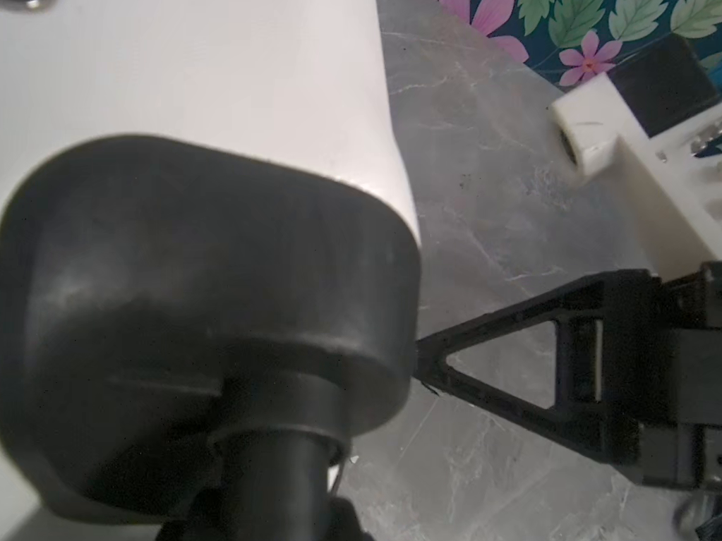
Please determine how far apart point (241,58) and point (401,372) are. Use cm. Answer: 6.5 centimetres
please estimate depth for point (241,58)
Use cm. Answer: 9.6 centimetres
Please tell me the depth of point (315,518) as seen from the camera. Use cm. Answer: 6.7 centimetres
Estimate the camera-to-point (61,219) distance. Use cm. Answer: 6.5 centimetres
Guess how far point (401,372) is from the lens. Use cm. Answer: 7.9 centimetres
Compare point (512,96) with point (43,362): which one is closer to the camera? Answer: point (43,362)
